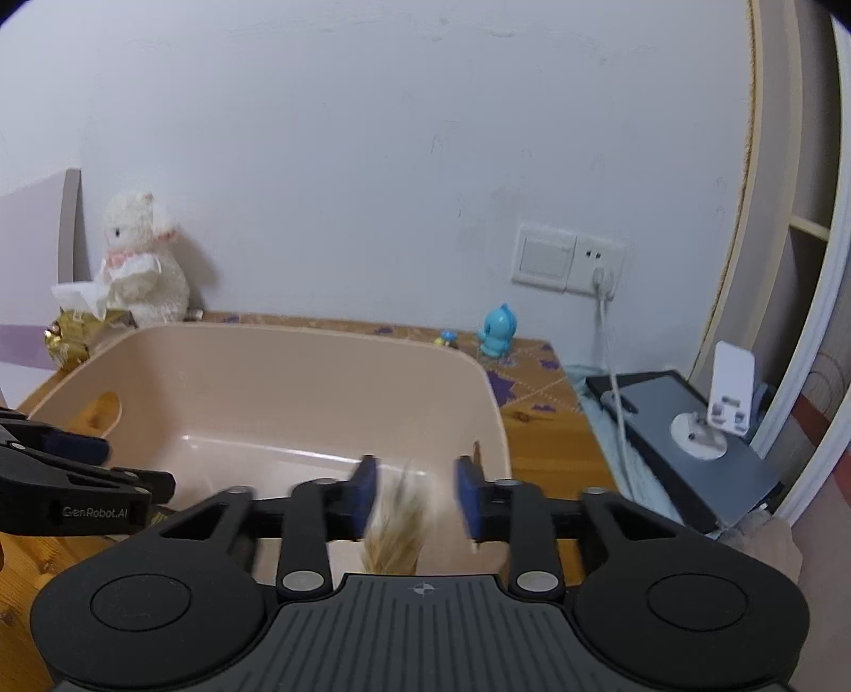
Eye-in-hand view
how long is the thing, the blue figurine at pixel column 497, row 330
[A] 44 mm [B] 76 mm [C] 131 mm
[B]
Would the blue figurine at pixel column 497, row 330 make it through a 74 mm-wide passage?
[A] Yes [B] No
[A]
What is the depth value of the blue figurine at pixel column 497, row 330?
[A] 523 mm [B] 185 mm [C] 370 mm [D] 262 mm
[A]
